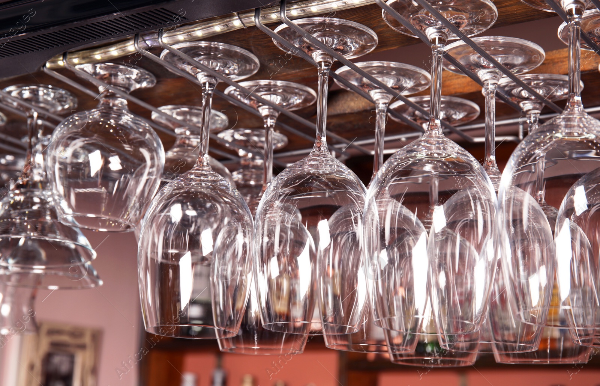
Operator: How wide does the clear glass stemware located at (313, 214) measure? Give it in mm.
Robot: 66 mm
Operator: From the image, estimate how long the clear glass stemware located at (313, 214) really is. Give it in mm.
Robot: 204 mm
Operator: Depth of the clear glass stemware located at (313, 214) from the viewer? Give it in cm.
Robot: 69 cm
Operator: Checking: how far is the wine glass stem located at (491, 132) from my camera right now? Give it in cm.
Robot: 80 cm
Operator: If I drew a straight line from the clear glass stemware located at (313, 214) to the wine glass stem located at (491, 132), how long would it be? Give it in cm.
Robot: 18 cm
